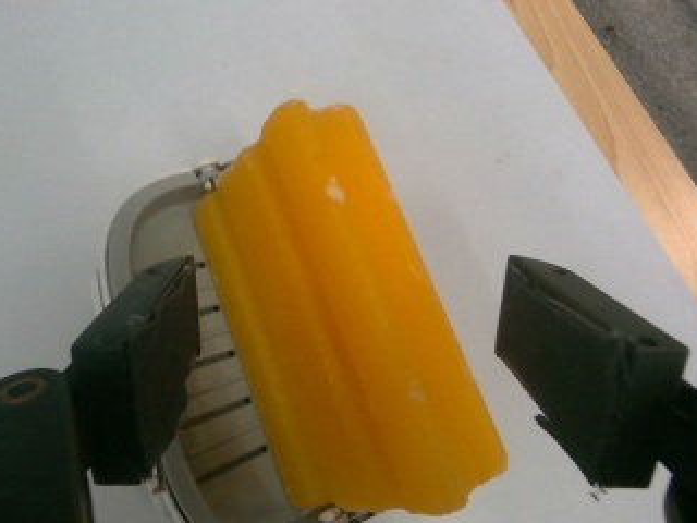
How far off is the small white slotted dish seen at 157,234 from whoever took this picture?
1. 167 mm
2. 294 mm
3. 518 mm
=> 1
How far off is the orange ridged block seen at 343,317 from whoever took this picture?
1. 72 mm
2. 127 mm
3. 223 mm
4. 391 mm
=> 2
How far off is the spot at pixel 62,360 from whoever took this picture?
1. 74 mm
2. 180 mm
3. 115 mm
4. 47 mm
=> 2
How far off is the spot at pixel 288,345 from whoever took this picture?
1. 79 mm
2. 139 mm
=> 2
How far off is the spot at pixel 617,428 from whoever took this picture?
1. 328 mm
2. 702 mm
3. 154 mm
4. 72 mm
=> 4
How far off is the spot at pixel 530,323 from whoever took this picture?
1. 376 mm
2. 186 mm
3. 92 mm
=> 3
